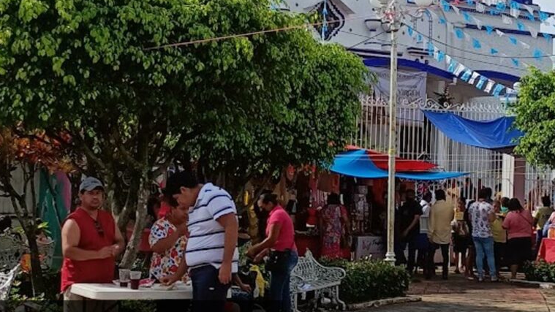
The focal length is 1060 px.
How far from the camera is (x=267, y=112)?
38.0 ft

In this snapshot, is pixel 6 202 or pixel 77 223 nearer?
pixel 77 223

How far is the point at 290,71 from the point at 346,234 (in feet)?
23.9

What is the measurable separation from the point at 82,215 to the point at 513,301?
885 cm

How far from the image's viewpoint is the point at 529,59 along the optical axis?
27.6m

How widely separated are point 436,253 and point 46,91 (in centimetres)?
1148

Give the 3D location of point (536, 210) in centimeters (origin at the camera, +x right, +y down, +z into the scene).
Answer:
(563, 119, 2288)

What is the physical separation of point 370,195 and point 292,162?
6047 mm

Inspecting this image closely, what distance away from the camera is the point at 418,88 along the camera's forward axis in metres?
25.7

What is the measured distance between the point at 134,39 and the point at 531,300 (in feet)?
26.9

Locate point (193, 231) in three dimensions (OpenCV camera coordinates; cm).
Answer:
(-65, 59, 820)

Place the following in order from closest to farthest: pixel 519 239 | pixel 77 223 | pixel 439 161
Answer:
pixel 77 223
pixel 519 239
pixel 439 161

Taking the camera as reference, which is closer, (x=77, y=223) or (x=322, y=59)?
(x=77, y=223)

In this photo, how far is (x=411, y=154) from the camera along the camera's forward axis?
22945 millimetres

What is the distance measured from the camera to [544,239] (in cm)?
1929

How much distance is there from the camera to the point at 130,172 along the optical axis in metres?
11.4

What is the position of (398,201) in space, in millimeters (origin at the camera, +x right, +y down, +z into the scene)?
(2349, 883, 20560)

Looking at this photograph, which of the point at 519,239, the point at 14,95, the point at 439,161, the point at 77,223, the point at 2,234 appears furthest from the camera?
the point at 439,161

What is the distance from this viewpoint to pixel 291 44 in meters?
11.3

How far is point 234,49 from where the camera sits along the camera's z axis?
1045 cm

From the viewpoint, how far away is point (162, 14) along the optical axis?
1028 cm

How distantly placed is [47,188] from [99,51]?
799cm

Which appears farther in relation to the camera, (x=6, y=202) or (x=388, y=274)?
(x=6, y=202)
